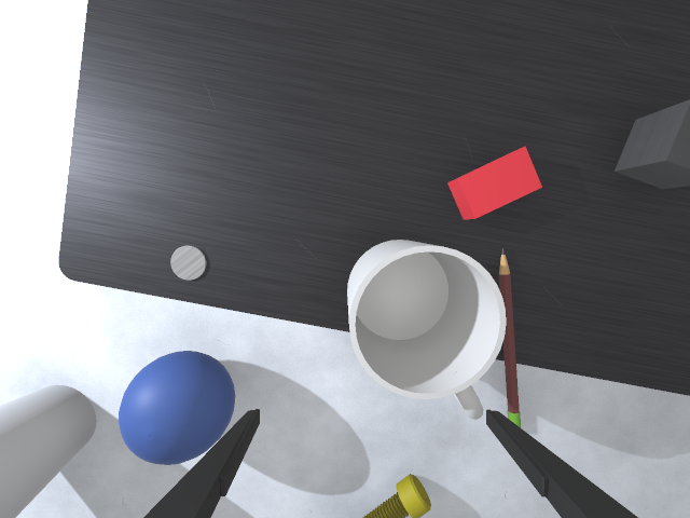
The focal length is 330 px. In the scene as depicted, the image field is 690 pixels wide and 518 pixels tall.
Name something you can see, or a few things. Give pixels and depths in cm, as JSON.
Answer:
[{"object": "coin", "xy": [188, 262], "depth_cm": 23.5}, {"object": "block", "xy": [495, 185], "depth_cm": 21.2}, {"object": "ball", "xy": [177, 408], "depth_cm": 18.4}, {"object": "mug", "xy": [425, 321], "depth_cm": 23.8}, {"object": "cube", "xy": [659, 148], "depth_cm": 20.3}, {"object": "pencil", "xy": [509, 343], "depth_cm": 23.6}]

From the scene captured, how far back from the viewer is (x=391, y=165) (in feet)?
0.760

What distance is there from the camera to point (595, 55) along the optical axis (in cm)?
22.6

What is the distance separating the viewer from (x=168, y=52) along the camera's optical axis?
0.735 ft

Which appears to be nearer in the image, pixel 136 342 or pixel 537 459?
pixel 537 459

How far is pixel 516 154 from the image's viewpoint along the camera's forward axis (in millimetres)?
211

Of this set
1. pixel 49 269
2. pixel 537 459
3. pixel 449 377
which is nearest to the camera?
pixel 537 459

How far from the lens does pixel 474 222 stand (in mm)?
236

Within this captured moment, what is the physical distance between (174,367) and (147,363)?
0.218ft

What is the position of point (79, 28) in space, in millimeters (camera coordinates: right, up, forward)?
(-180, 156, 223)

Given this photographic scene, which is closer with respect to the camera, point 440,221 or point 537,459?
point 537,459

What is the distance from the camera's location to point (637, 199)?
0.235 meters

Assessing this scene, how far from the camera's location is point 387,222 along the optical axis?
0.773 feet

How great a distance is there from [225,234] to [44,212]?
12.9 cm

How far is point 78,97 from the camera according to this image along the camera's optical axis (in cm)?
22.7

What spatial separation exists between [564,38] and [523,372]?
238mm

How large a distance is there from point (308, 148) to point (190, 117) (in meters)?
0.085

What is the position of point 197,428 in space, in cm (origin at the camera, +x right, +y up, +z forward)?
(-8.4, -9.7, 18.8)
